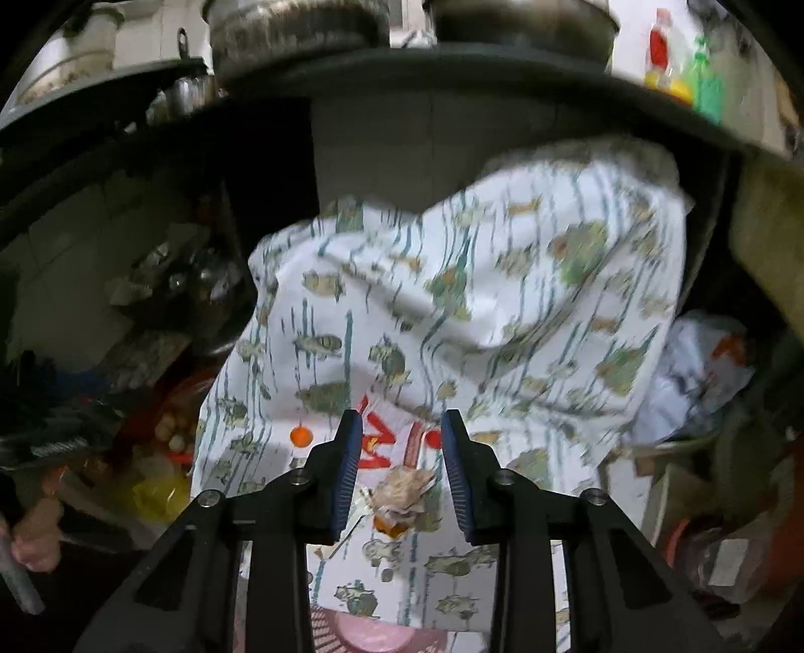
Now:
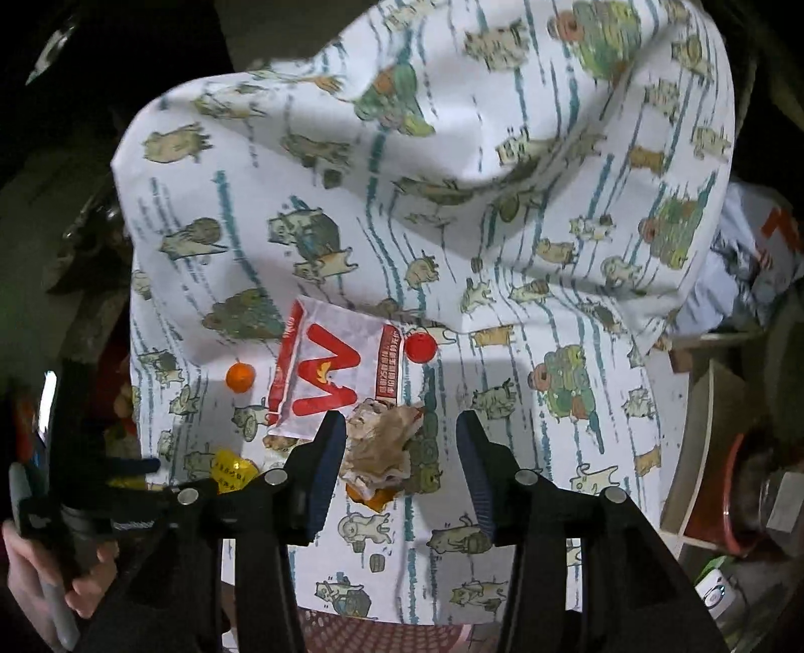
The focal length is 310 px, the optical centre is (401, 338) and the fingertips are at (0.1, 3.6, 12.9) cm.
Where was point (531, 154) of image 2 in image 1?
[521, 332]
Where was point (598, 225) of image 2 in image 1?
[567, 368]
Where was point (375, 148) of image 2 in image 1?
[438, 322]
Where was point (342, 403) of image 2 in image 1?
[380, 465]
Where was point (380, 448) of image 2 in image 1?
[408, 492]
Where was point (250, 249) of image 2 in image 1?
[354, 360]
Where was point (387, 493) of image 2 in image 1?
[402, 527]
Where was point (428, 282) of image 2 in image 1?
[449, 397]
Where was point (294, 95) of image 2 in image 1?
[402, 280]
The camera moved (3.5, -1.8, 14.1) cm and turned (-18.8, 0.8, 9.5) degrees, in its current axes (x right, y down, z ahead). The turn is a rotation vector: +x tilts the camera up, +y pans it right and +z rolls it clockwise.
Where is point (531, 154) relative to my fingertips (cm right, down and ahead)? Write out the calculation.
Match in image 1: (521, 332)
Lens distortion: too large to triangulate
Depth: about 14.2 cm
Right of the camera: about 7.4 cm
Down from the camera: about -10.4 cm
From the fingertips = (right, down, depth) - fingertips = (7.4, -10.4, 14.2) - (0.1, 3.6, 12.9) = (7.3, -14.0, 1.3) cm
Would the fingertips close on that exact spot? no
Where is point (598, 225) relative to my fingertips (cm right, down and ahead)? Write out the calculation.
Match in image 1: (567, 368)
Lens distortion: too large to triangulate
Depth: about 22.2 cm
Right of the camera: about 17.6 cm
Down from the camera: about -10.1 cm
From the fingertips = (right, down, depth) - fingertips = (17.6, -10.1, 22.2) - (0.1, 3.6, 12.9) = (17.5, -13.7, 9.3) cm
Would the fingertips close on that exact spot? no
